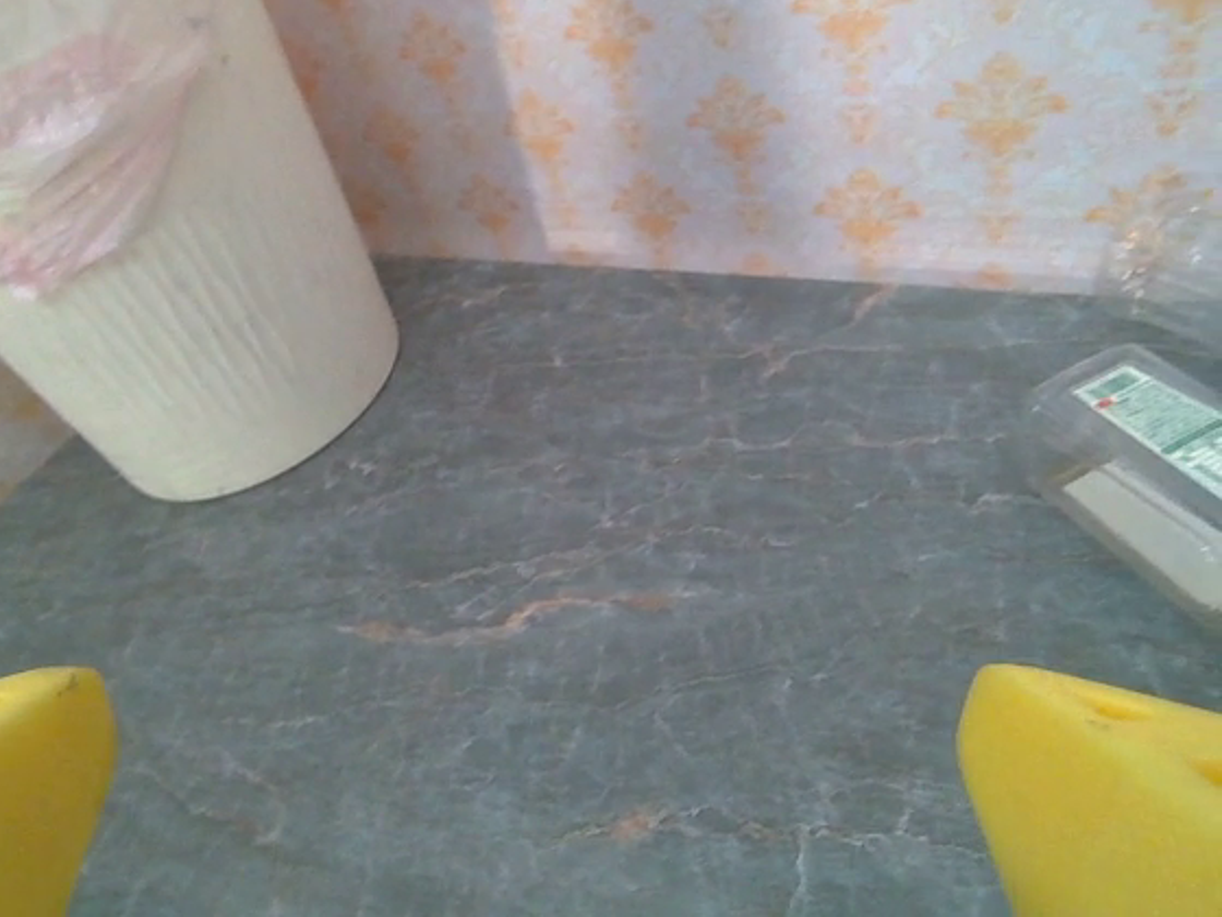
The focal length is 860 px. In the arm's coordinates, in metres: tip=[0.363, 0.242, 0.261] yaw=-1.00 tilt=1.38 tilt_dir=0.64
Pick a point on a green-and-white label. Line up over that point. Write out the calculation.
Green-and-white label: pixel (1153, 415)
Going straight down, the gripper lands: below the picture
Error right in the picture ≈ 0.182 m
Error up in the picture ≈ 0.189 m
Picture right, in the arm's axes = (cos(yaw), sin(yaw)) = (cos(-1.00), sin(-1.00)) = (0.540, -0.841)
Picture up, in the arm's axes = (-sin(yaw), cos(yaw)) = (0.841, 0.540)
Move = error right × picture right + error up × picture up = 0.182 × (0.540, -0.841) + 0.189 × (0.841, 0.540) = (0.257, -0.051) m
Goal = tip + move = (0.363, 0.242) + (0.257, -0.051) = (0.620, 0.191) m
Length of the move = √(0.257² + (-0.051)²) = 0.262 m
Lined up already (within 0.02 m)? 0.262 ≥ 0.02, so no
